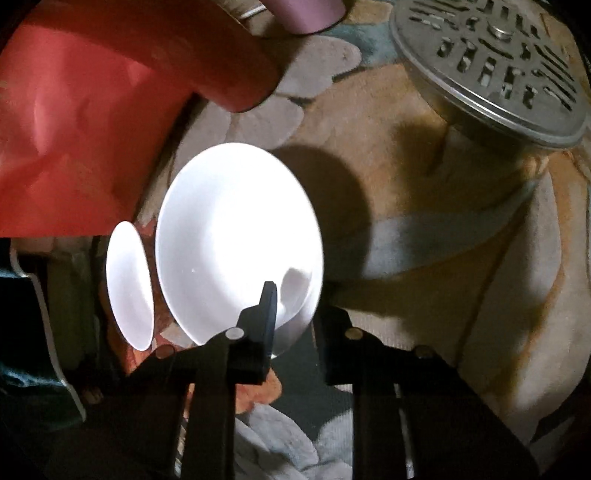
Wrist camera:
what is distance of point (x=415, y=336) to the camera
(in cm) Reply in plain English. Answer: Point (x=415, y=336) lies at roughly 10.6 centimetres from the camera.
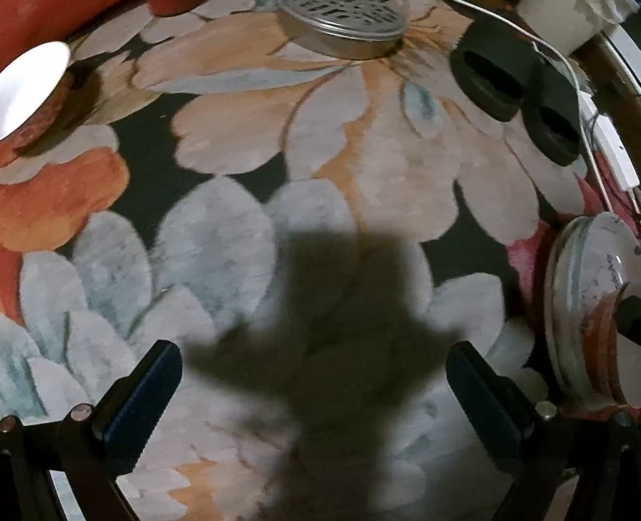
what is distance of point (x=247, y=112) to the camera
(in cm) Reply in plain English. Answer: Point (x=247, y=112) lies at roughly 22.7 centimetres from the camera.
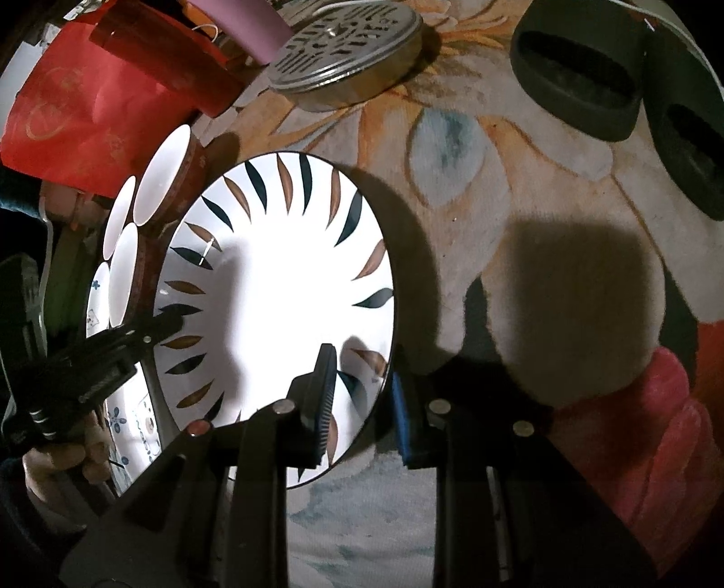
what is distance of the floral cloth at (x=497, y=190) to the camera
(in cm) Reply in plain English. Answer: The floral cloth at (x=497, y=190) lies at roughly 12.4 centimetres from the camera.
